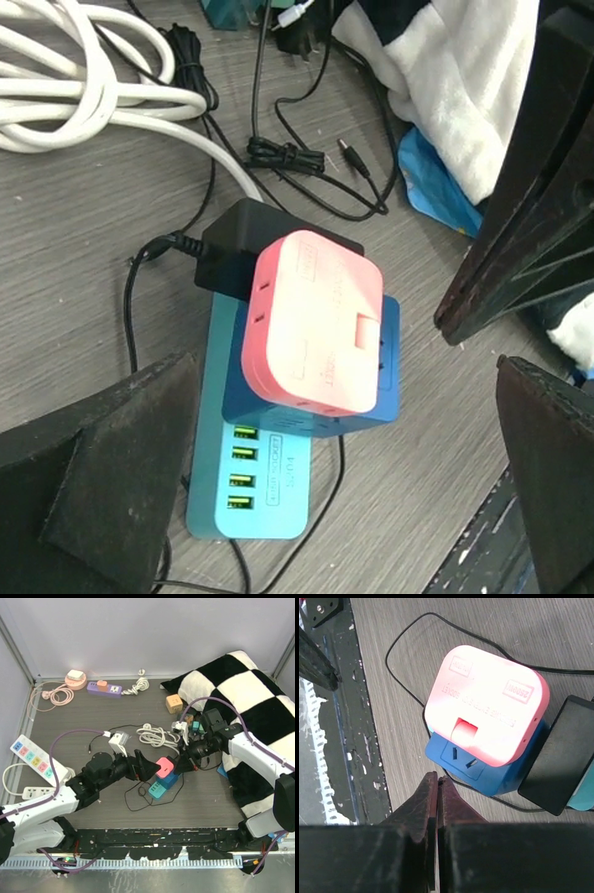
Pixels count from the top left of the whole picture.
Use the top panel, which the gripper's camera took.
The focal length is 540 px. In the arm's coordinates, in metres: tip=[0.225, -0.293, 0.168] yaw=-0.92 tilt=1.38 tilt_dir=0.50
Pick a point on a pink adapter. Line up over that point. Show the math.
Pink adapter: pixel (315, 323)
Where the gripper would land: (273, 396)
Offset right in the image ≈ 0.014 m
Offset up in the image ≈ 0.028 m
Image right, in the arm's axes = (cos(yaw), sin(yaw)) = (cos(-0.92), sin(-0.92)) = (0.606, -0.796)
Image up, in the arm's axes = (-sin(yaw), cos(yaw)) = (0.796, 0.606)
Move = offset right × image right + offset up × image up = 0.014 × (0.606, -0.796) + 0.028 × (0.796, 0.606) = (0.031, 0.006) m
New position = tip + move = (0.225, -0.293) + (0.031, 0.006) = (0.256, -0.287) m
Length of the move = √(0.031² + 0.006²) = 0.032 m
Already lined up (within 0.02 m)? 0.032 ≥ 0.02, so no
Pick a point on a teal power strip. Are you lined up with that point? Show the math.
Teal power strip: pixel (241, 495)
Where the gripper would land: (273, 396)
Offset right in the image ≈ 0.031 m (measured in the arm's xy plane; from this camera angle, the point appears left of the landing spot)
Offset up in the image ≈ -0.024 m
Image right, in the arm's axes = (cos(yaw), sin(yaw)) = (cos(-0.92), sin(-0.92)) = (0.606, -0.796)
Image up, in the arm's axes = (-sin(yaw), cos(yaw)) = (0.796, 0.606)
Move = offset right × image right + offset up × image up = 0.031 × (0.606, -0.796) + (-0.024) × (0.796, 0.606) = (0.000, -0.039) m
New position = tip + move = (0.225, -0.293) + (0.000, -0.039) = (0.225, -0.332) m
Length of the move = √(0.000² + (-0.039)²) = 0.039 m
Lined up (within 0.02 m)? 0.039 ≥ 0.02, so no
